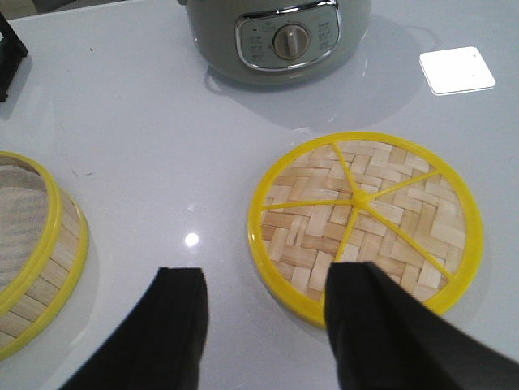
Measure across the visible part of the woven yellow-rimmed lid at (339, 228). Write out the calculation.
True span ≈ 21.7 cm
Edges: (249, 238), (478, 213)
Span in pixels = √((478 − 249)² + (238 − 213)²) = 230 px
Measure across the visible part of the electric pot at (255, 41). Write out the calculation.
True span ≈ 21.1 cm
Edges: (195, 42), (358, 42)
Span in pixels = 358 − 195 = 163 px
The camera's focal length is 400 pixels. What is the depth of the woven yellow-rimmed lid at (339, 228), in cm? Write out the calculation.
Depth = focal length × true span / span in pixels = 400 × 21.7 / 230 = 37.7 cm
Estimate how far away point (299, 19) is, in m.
0.439
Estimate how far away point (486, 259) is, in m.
0.373
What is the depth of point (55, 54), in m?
0.659
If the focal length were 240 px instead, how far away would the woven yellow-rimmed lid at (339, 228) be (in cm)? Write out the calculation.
Depth = focal length × true span / span in pixels = 240 × 21.7 / 230 = 22.6 cm
